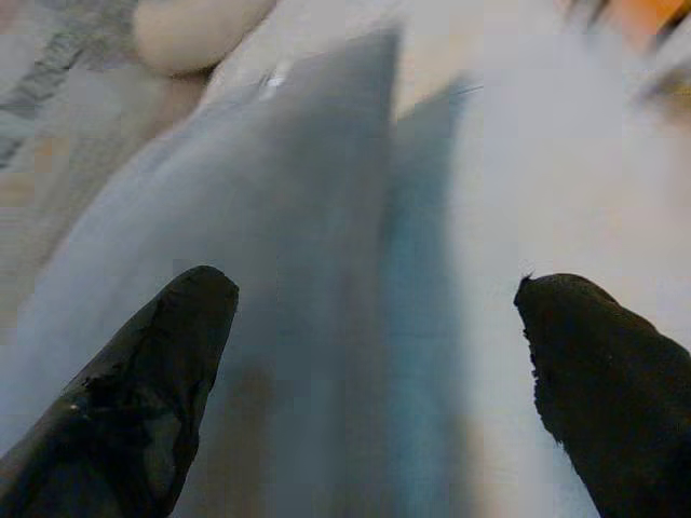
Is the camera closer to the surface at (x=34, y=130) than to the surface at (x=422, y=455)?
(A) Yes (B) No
B
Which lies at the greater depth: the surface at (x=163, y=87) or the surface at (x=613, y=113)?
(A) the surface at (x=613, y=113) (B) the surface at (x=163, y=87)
B
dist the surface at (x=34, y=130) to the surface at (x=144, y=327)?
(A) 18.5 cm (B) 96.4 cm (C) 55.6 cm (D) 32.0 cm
B
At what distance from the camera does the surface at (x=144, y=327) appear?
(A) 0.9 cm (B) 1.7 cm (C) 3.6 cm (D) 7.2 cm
D
